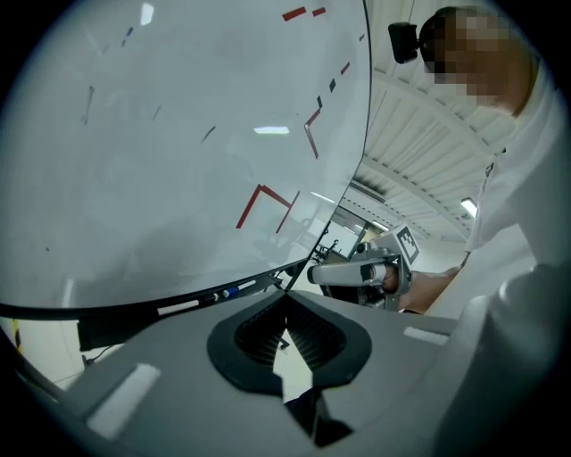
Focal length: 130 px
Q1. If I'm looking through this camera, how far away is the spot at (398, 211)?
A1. Maybe 129 in.

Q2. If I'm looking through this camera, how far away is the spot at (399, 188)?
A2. Maybe 98 in.

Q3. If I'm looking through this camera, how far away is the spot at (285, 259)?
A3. Maybe 21 in.

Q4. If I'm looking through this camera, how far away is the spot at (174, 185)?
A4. Maybe 4 in.

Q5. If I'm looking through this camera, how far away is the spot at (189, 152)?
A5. Maybe 4 in.

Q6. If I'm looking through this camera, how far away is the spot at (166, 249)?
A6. Maybe 5 in.

